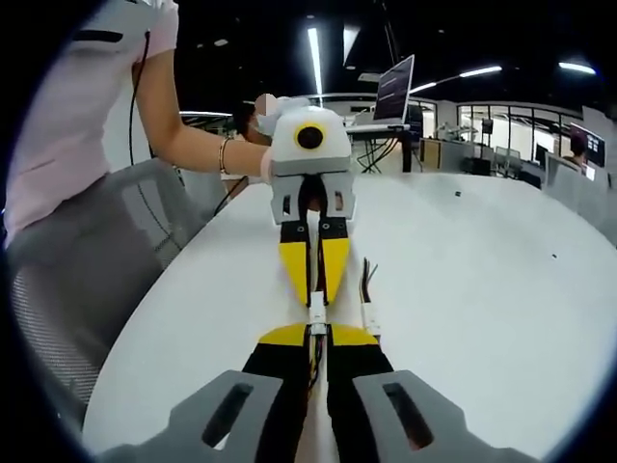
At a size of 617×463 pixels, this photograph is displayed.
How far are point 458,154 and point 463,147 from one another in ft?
0.821

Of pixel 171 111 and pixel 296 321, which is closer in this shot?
pixel 296 321

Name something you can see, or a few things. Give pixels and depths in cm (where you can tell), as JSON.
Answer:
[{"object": "grey chair", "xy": [96, 260]}, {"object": "white connector", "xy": [317, 316], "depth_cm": 13.1}]

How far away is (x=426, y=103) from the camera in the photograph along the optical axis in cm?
427.2

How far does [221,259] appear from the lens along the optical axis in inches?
9.49

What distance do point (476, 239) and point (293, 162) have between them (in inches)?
10.19

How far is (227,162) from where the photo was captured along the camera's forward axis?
26.1cm

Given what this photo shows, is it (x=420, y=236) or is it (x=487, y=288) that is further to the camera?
(x=420, y=236)

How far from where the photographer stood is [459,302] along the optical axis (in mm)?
141

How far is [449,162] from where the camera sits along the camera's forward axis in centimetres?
369.9

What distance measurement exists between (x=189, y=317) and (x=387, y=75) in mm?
906

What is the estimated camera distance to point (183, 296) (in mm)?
182

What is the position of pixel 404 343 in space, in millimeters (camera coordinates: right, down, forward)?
(64, 77, 121)

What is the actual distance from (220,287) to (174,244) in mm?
162

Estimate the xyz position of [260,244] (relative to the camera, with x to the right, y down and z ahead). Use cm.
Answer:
(-7.2, 1.2, 26.7)

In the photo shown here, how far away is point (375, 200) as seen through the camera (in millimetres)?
377

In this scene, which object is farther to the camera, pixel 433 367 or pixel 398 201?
pixel 398 201

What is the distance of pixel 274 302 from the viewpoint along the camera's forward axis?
0.568ft
